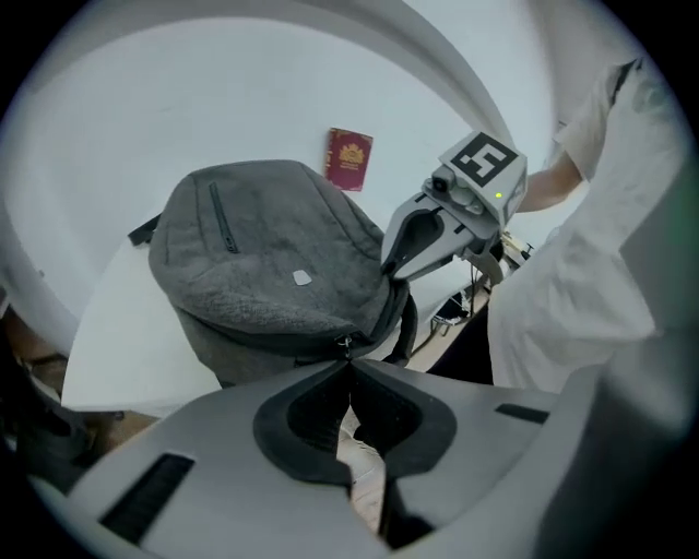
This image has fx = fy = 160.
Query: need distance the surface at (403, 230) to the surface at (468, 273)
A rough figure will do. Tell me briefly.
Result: Best guess: 26 cm.
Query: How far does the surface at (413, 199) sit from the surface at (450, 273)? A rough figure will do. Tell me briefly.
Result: It's about 20 cm.
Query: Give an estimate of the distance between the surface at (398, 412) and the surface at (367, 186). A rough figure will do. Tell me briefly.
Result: About 78 cm apart.
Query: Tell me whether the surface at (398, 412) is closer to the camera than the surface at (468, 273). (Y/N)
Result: Y.
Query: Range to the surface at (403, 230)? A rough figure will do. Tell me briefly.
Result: I'd estimate 19 cm.
